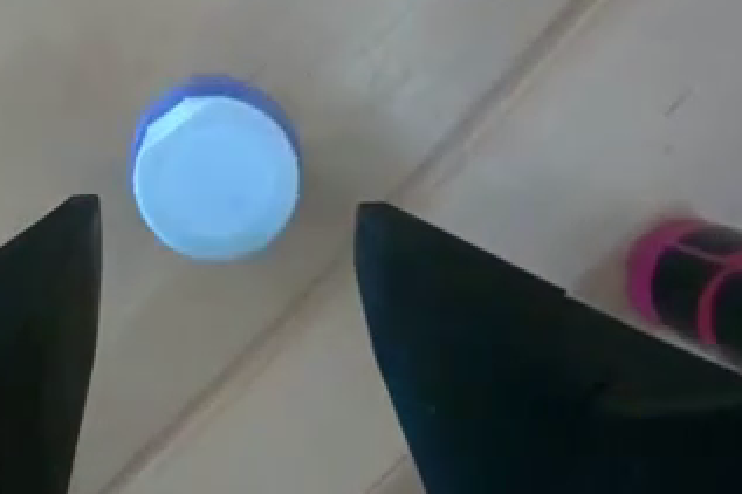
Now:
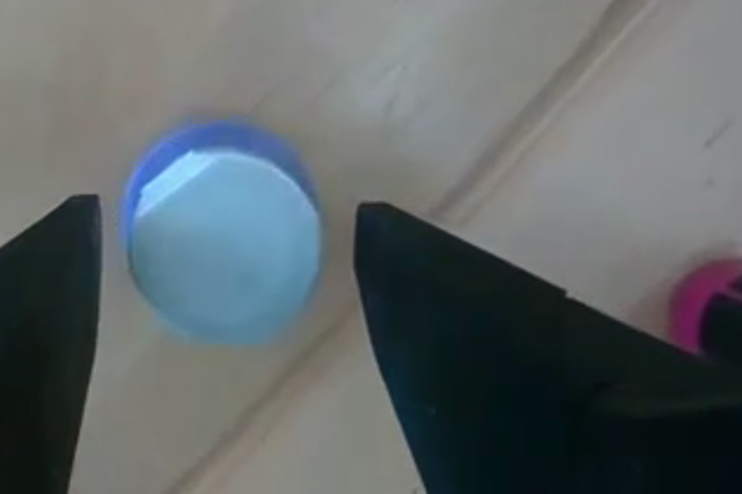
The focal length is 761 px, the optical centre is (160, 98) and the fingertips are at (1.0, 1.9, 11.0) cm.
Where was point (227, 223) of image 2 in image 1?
[219, 159]
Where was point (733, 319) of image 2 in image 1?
[681, 270]
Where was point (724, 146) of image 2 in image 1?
[682, 115]
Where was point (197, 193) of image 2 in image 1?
[194, 132]
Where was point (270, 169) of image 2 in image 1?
[257, 114]
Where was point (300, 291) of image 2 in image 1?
[287, 218]
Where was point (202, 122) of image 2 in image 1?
[198, 82]
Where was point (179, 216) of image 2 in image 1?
[178, 154]
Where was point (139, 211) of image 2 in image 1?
[144, 150]
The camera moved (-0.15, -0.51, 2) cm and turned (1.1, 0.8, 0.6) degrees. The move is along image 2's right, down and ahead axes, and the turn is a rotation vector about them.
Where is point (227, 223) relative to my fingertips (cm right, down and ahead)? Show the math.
Same point in image 1: (219, 159)
Lens distortion: small
With the camera's turn undone = (219, 159) rotated by (-1.1, -0.8, -0.6) degrees = (209, 173)
Shift in y = 173 − 223 = -50 px
Pixels from centre = 173 − 98 = 75 px
Depth = (focal length × move down − pixels from centre × move ahead) ÷ shift = (761 × (-0.51) − 75 × 2) ÷ (-50) = (-388.11 − 150) ÷ (-50) = -538.11 ÷ (-50) = 10.8 cm
Right of the camera = (x − centre x) × depth ÷ focal length = (227 − 160) × 10.8 ÷ 761 = 1.0 cm
Down from the camera = (y − centre y) × depth ÷ focal length = (223 − 98) × 10.8 ÷ 761 = 1.8 cm
From the fingertips = (right, down, depth) − fingertips = (1.0, 1.8, 10.8) − (1.0, 1.9, 11.0) = (0.0, -0.1, -0.2) cm
If I closed now, would that point be between the fingertips? yes
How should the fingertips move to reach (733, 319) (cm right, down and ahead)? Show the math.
Same point in image 1: (681, 270)
Lens distortion: small
With the camera's turn undone = (681, 270) rotated by (-1.1, -0.8, -0.6) degrees = (670, 278)
Shift in x = 670 − 733 = -63 px
Pixels from centre = 670 − 160 = 510 px
Depth = (focal length × move right − pixels from centre × move ahead) ÷ shift = (761 × (-0.15) − 510 × 2) ÷ (-63) = (-114.15 − 1020) ÷ (-63) = -1134.15 ÷ (-63) = 18.0 cm
Right of the camera ≈ 13.8 cm
Down from the camera ≈ 5.3 cm
From the fingertips = (right, down, depth) − fingertips = (13.8, 5.3, 18.0) − (1.0, 1.9, 11.0) = (12.8, 3.4, 7.0) cm
If I closed now, would that point be between the fingertips? no
